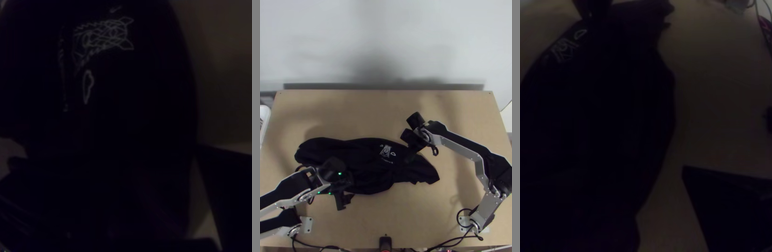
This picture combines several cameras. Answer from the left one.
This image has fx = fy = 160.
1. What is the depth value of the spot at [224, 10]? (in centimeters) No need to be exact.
~10 centimeters
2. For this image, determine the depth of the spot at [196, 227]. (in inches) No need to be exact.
~4 inches
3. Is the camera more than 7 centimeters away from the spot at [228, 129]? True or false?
True
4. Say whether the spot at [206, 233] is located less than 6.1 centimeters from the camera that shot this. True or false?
False
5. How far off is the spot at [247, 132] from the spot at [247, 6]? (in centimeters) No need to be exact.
~13 centimeters
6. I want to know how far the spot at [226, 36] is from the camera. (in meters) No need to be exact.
~0.11 meters
